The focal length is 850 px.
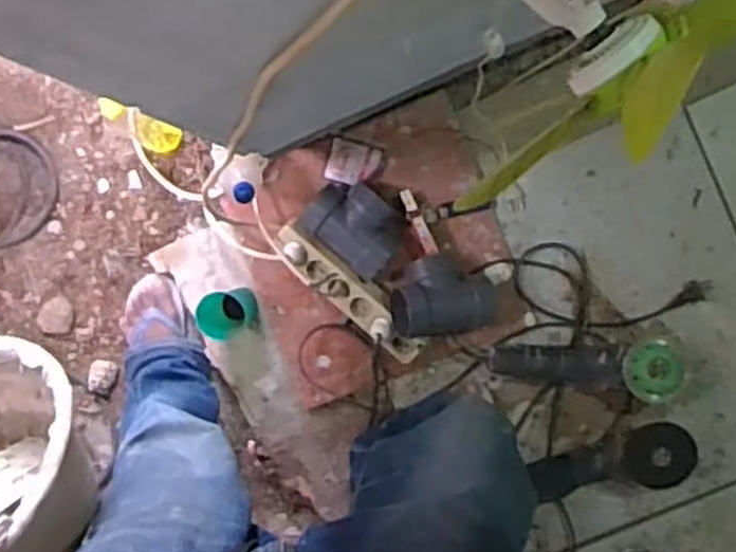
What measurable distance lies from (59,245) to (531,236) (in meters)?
0.78

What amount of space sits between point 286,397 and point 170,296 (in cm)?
25.1

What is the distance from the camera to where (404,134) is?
1.29 m

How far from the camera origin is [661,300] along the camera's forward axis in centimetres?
133.3

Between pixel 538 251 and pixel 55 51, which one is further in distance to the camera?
pixel 538 251

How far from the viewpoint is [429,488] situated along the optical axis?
78.9 centimetres

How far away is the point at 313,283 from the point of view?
50.06 inches

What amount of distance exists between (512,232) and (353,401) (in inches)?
14.86

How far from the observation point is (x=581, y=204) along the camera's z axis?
51.37 inches

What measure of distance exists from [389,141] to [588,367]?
1.544ft

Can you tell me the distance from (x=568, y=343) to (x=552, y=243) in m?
0.16

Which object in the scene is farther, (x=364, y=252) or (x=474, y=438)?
(x=364, y=252)

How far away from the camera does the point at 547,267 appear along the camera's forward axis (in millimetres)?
1325

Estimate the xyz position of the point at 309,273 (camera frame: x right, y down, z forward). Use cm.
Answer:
(-9.1, -0.4, 130.5)

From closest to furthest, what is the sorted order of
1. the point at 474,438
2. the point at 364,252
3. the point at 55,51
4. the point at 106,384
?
the point at 55,51, the point at 474,438, the point at 364,252, the point at 106,384

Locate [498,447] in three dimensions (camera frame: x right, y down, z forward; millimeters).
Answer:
(138, 182, 895)

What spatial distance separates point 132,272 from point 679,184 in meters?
0.89

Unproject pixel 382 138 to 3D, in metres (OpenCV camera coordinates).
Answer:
(0.021, -0.209, 1.290)

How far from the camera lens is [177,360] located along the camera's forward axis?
1.36 meters

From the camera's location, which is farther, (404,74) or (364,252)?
(364,252)

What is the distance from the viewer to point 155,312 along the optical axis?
1383 millimetres

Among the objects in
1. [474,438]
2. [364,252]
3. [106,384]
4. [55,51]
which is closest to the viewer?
[55,51]

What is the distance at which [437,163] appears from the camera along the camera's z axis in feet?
4.24
